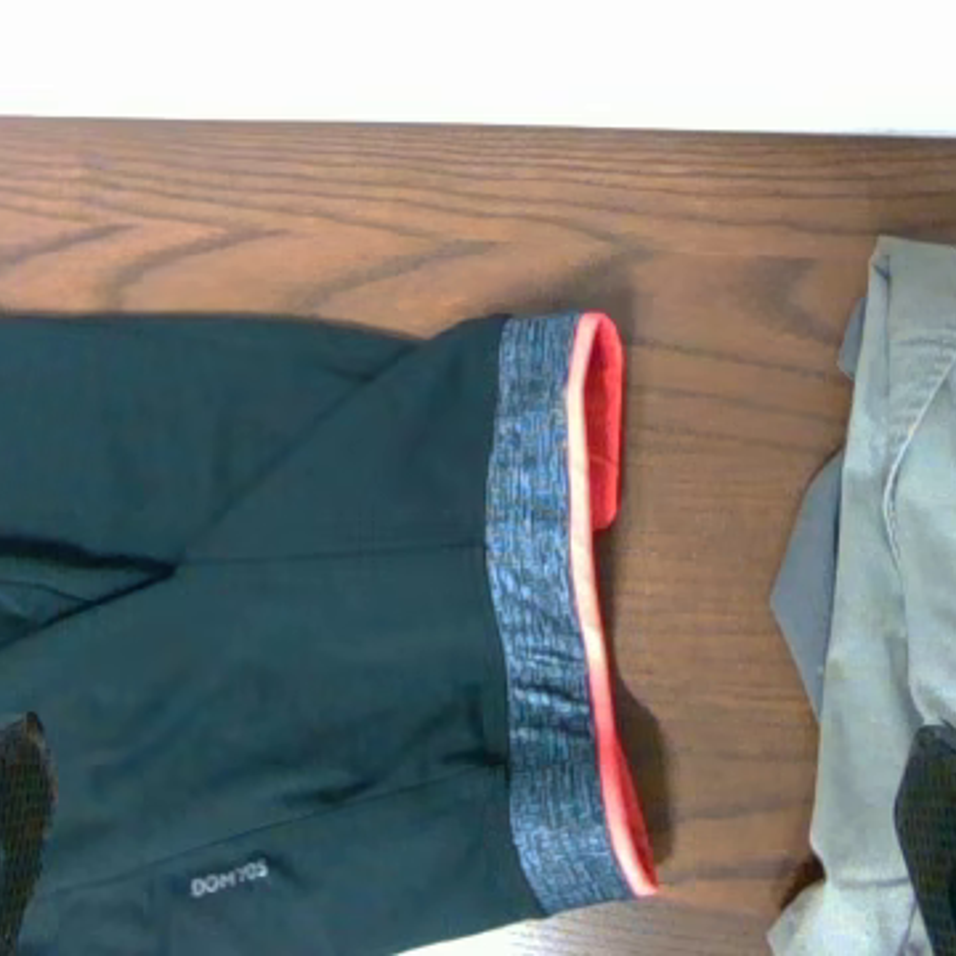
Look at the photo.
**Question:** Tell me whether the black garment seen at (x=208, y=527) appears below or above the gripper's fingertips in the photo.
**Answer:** In the photo, the black garment seen at (x=208, y=527) is above the gripper's fingertips.

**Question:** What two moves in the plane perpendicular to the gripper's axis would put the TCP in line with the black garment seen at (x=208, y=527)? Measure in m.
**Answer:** The alignment correction needed for the black garment seen at (x=208, y=527) in the gripper's own frame is 0.134m left and 0.130m down.

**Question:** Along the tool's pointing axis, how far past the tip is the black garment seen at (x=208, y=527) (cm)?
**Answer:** Roughly 30.4cm.

